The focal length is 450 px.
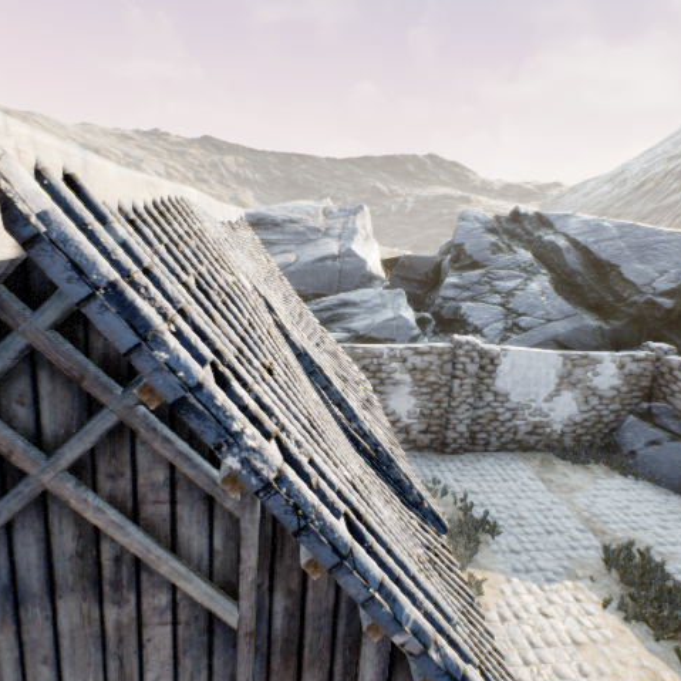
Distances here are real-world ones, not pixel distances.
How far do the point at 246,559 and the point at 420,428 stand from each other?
35.3ft

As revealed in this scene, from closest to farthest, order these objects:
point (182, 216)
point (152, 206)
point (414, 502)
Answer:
1. point (152, 206)
2. point (182, 216)
3. point (414, 502)

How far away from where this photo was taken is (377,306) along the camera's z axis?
57.4 feet

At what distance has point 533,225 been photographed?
2070 centimetres

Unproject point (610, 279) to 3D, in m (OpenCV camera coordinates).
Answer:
(10.17, -2.30, 16.61)

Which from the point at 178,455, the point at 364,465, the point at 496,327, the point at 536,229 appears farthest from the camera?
the point at 536,229

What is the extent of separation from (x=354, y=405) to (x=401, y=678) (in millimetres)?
2275

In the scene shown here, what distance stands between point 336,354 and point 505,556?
5.16 metres

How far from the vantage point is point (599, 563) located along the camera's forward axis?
28.2ft

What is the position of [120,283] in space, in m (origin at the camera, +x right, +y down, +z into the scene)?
(-0.65, -0.17, 1.37)

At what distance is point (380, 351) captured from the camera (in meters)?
11.7

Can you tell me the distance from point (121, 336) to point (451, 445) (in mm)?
12067

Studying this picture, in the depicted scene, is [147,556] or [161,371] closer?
[161,371]

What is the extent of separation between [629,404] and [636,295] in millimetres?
4503

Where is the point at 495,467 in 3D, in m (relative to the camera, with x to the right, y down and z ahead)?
(4.13, 3.36, 11.99)

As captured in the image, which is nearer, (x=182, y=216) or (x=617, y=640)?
(x=182, y=216)

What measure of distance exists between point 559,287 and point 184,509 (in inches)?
721

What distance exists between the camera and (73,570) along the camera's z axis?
2001 millimetres

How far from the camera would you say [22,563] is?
1.97m

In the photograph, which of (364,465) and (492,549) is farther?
(492,549)

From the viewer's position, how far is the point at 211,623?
7.05ft

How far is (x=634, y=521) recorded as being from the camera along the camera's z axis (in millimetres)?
9984

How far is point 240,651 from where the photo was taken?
216cm
